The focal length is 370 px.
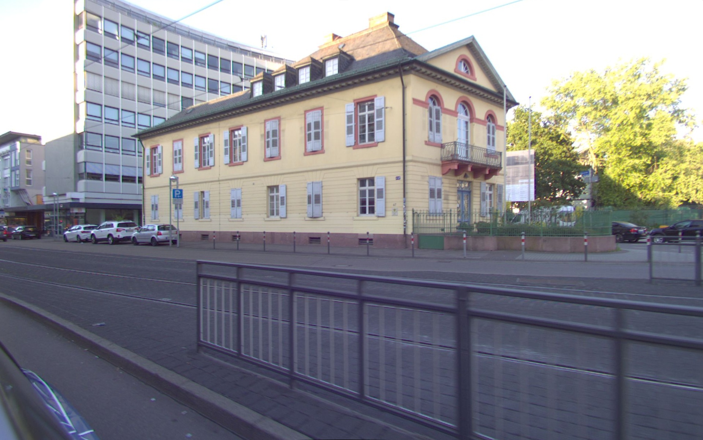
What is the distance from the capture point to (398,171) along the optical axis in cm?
1845

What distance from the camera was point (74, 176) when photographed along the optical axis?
40.4m

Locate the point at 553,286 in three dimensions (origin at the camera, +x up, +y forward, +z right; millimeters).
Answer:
(-1339, 7420, 4217)

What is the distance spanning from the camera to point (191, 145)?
2835 cm

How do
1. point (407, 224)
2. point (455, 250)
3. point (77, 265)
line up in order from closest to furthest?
point (77, 265) → point (455, 250) → point (407, 224)

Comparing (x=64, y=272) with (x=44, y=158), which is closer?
(x=64, y=272)

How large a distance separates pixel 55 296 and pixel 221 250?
533 inches

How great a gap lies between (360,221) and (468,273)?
35.9 feet

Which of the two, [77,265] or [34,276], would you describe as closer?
[34,276]

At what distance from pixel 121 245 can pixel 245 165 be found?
447 inches

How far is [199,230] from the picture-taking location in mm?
27677

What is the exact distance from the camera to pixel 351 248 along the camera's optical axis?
1924 cm

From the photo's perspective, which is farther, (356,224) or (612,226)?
(356,224)

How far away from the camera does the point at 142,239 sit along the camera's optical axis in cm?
2491

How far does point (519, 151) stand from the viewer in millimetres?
44255

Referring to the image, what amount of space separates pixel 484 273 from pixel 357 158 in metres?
11.3

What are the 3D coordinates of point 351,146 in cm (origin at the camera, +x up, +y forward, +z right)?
(383, 1994, 30)

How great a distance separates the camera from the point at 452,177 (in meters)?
20.2

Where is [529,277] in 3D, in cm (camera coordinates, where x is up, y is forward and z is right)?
(-132, 856, 430)

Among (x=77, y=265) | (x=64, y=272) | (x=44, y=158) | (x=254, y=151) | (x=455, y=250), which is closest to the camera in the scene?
(x=64, y=272)

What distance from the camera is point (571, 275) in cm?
948

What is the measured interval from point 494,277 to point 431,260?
5.19 metres

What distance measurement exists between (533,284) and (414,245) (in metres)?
7.06
